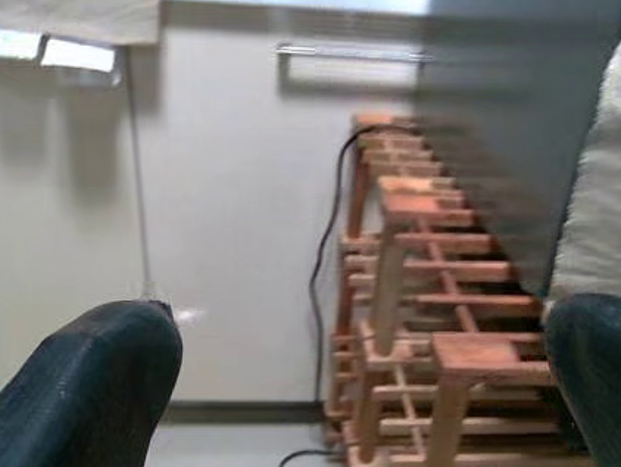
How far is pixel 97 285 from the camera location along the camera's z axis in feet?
2.973

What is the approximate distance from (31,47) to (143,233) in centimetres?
28.6

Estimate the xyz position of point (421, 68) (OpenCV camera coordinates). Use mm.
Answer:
(137, -203, 744)

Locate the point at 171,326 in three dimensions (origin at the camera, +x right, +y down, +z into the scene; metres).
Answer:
(-0.023, 0.015, 0.099)

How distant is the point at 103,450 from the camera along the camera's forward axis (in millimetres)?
71

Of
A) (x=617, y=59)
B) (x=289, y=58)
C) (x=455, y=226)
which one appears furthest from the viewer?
(x=289, y=58)

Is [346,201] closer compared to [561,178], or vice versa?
[561,178]

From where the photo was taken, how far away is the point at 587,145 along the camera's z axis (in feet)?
1.019

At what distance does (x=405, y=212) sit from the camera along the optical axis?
54.9 centimetres

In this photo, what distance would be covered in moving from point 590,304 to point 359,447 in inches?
26.75

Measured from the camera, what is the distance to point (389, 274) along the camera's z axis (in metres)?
0.584

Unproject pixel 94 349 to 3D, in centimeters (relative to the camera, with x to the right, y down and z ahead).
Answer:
(-2.7, 1.4, 7.4)

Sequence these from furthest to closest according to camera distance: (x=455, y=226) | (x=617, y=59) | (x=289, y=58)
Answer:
1. (x=289, y=58)
2. (x=455, y=226)
3. (x=617, y=59)

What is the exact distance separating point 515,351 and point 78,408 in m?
0.370

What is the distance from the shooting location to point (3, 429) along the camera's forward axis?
61mm

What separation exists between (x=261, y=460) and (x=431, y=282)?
2.086ft

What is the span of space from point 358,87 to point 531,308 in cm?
44.6

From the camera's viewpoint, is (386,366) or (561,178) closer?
(561,178)

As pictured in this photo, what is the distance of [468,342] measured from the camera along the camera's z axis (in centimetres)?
40.2

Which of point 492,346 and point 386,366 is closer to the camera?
point 492,346

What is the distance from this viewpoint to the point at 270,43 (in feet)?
2.446

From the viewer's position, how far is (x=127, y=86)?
76.1cm

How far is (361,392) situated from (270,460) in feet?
1.322
